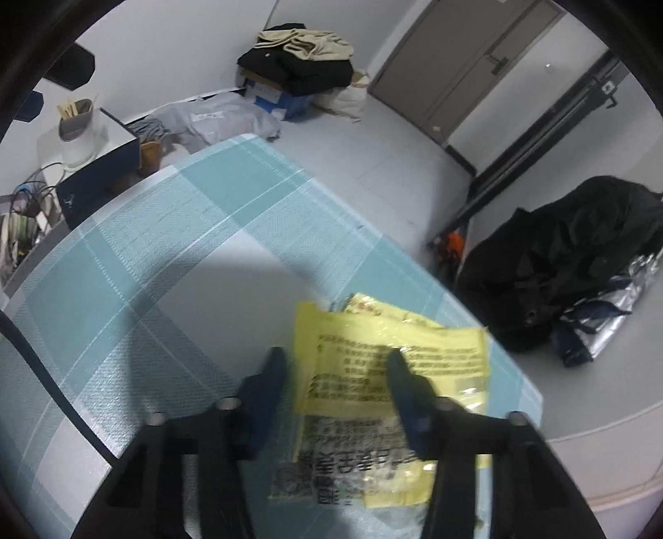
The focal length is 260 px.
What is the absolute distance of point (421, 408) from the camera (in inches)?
2.94

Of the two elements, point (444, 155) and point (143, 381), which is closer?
point (143, 381)

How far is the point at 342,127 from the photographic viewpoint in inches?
46.45

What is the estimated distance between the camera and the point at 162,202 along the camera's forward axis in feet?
0.42

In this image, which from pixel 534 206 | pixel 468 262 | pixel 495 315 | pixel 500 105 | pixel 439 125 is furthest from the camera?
pixel 439 125

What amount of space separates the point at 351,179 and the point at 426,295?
900 millimetres

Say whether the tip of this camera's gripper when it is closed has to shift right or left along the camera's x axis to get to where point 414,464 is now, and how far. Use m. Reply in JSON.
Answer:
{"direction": "right", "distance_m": 0.039}

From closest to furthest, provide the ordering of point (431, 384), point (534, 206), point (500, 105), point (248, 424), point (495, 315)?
1. point (248, 424)
2. point (431, 384)
3. point (495, 315)
4. point (534, 206)
5. point (500, 105)

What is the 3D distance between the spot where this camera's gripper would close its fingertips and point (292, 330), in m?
0.03

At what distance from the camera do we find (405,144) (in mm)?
1471

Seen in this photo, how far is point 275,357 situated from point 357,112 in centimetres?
152.7

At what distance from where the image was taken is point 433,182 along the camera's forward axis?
134.9cm

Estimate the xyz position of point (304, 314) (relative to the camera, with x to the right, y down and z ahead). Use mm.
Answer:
(-15, 12, 115)

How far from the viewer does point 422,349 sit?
12.9cm

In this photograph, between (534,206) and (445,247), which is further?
(445,247)

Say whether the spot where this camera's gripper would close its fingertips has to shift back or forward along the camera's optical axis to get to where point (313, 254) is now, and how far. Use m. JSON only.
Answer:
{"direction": "forward", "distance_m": 0.034}

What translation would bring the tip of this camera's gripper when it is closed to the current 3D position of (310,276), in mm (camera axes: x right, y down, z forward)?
(-18, -43, 26)

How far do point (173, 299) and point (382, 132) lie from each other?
5.475 feet

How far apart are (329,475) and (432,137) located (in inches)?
95.29

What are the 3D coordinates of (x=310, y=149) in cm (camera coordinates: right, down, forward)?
(-11.4, -57.8, 95.5)

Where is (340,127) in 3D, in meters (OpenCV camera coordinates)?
(0.017, -0.856, 1.175)

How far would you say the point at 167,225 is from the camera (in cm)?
12.6

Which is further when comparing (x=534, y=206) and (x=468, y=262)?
(x=534, y=206)

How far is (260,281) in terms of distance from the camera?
13.9 cm

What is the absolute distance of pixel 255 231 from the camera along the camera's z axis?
0.15 m

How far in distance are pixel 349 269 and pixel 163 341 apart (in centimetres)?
12.3

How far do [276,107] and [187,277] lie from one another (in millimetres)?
1161
